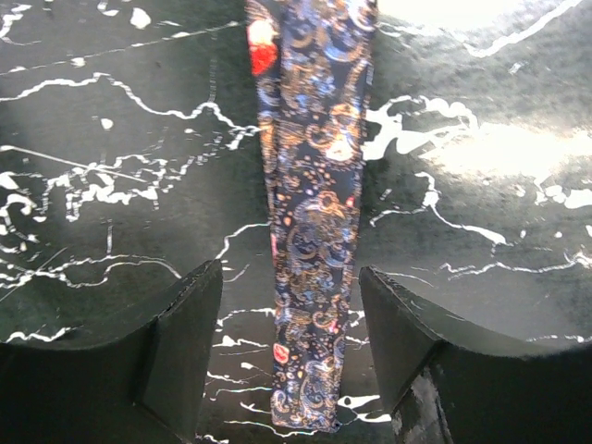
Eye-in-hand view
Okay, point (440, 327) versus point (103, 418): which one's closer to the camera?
point (103, 418)
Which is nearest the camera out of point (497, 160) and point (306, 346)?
point (497, 160)
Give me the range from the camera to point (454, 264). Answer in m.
about 0.169 m
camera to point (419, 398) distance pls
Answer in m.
about 0.083 m
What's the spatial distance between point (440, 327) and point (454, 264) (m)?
about 0.096 m
